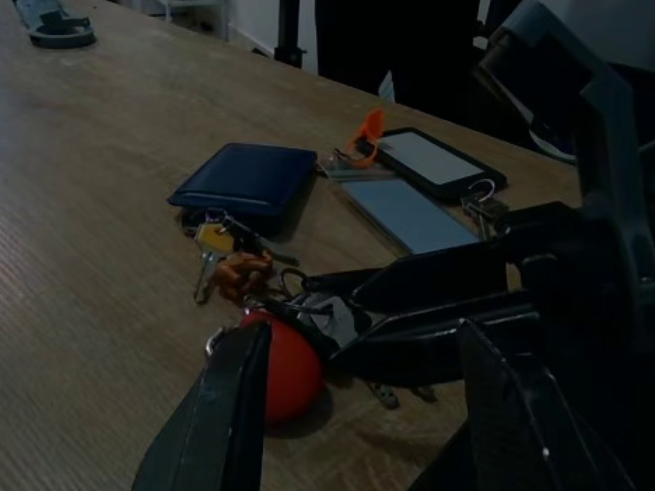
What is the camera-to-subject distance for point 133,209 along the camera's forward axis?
354mm

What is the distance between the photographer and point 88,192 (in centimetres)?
36.6

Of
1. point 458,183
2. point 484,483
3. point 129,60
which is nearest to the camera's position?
point 484,483

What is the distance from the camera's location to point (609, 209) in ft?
0.632

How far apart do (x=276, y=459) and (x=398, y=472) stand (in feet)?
0.156

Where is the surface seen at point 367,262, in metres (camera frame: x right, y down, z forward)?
(0.024, 0.010, 0.328)

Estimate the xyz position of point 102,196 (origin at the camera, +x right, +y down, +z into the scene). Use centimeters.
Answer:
(-14.7, -3.2, 36.4)

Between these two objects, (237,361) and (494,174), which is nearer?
(237,361)

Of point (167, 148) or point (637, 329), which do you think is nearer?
point (637, 329)

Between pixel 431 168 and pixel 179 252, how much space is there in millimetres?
205

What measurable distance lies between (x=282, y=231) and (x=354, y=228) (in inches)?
1.87

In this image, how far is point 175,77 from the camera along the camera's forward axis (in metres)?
0.577

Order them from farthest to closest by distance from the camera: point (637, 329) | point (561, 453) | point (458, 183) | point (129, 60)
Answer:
point (129, 60), point (458, 183), point (637, 329), point (561, 453)

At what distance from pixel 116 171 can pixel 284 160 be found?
0.393 feet

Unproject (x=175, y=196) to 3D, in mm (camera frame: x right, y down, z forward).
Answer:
(-95, -30, 351)

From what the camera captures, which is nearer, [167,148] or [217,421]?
[217,421]

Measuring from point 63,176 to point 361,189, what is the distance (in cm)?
20.6

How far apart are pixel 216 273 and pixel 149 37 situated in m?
0.513

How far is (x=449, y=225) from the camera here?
0.361 metres

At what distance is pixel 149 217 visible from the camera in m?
0.347

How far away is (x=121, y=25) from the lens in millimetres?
724

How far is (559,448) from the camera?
0.071 metres

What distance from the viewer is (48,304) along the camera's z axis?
272 millimetres
